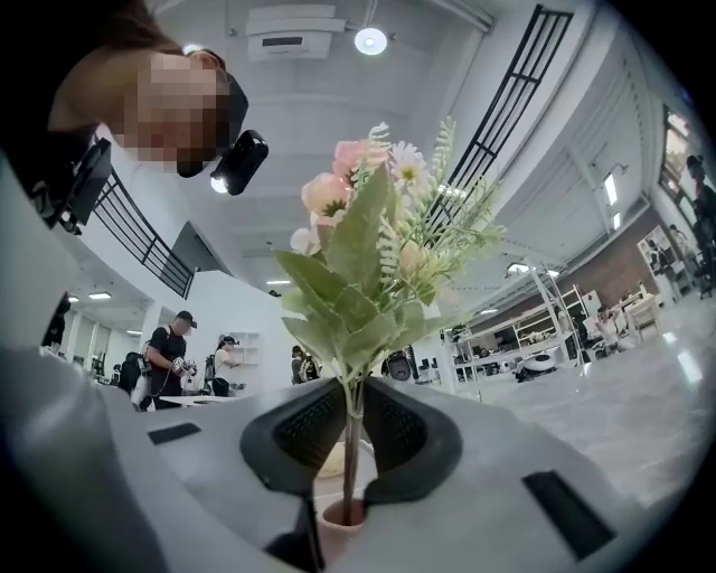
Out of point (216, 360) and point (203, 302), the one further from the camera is point (203, 302).
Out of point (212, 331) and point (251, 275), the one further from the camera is point (251, 275).
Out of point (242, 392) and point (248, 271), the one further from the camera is point (248, 271).
